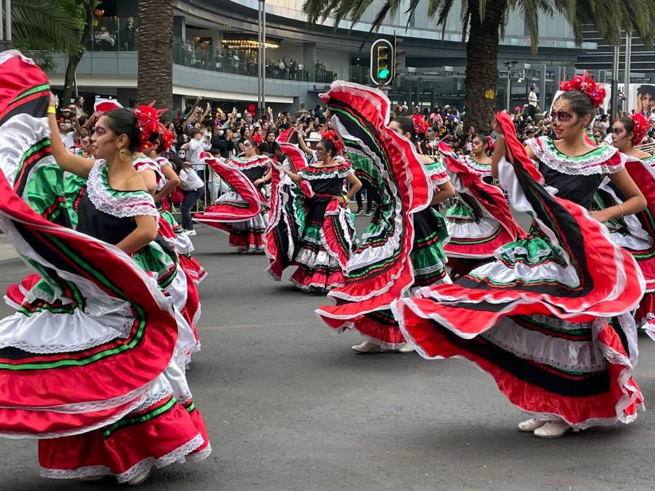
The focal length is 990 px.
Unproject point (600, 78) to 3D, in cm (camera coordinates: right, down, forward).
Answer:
(1157, -706, 4178)

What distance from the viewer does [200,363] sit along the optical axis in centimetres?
741

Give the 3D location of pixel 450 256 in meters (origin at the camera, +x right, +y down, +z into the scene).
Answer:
(1.28, 0.11, 10.23)

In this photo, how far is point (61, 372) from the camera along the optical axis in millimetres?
4246

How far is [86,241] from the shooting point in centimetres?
423

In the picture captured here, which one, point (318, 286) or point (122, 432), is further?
point (318, 286)

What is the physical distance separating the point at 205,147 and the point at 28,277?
50.3 ft

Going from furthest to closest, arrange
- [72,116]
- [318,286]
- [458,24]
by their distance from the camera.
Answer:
1. [458,24]
2. [72,116]
3. [318,286]

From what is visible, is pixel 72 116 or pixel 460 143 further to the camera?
pixel 460 143

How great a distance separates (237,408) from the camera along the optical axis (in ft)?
20.1

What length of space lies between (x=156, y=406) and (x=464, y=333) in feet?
5.33

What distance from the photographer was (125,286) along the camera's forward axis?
173 inches

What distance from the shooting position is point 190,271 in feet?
30.0

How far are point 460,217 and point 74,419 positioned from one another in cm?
673

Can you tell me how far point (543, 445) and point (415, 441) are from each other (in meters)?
0.69

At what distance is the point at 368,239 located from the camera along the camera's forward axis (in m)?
7.80

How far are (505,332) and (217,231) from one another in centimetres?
1318

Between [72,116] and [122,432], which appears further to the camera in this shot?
[72,116]

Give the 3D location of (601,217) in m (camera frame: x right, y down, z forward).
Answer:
(1.54, -0.16, 5.55)

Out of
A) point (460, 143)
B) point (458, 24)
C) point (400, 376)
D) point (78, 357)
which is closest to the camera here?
point (78, 357)

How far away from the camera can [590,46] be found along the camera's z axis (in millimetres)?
58094

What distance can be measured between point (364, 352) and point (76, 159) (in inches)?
137

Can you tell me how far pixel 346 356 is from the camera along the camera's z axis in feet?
25.2
